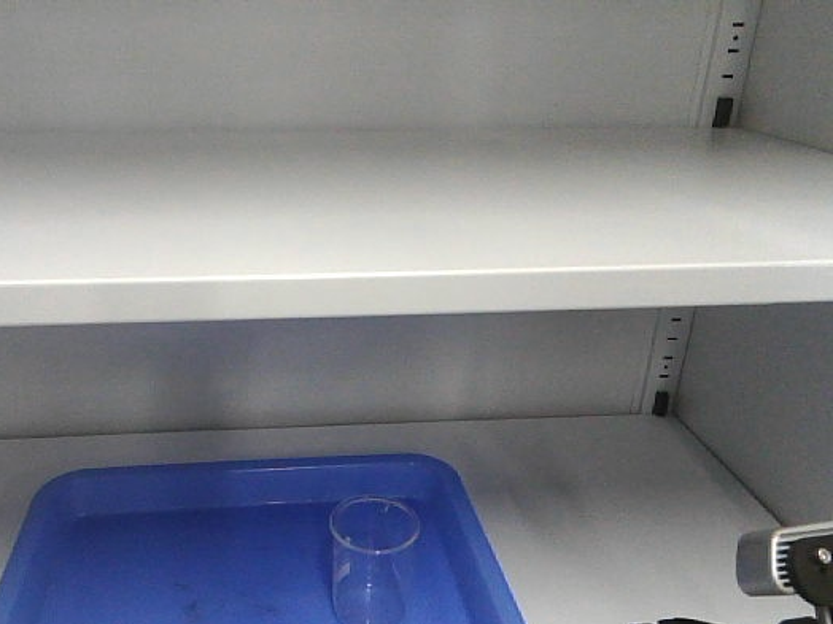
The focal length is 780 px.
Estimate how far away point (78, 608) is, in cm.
53.6
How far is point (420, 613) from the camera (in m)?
0.53
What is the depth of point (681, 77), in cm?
66.0
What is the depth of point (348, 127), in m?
0.65
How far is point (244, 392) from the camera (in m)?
0.76
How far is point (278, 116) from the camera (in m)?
0.65
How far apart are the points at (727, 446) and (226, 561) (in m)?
0.45
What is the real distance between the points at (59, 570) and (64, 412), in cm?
21.7
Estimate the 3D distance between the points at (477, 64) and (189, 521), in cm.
43.9
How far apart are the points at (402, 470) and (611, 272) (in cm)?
33.5
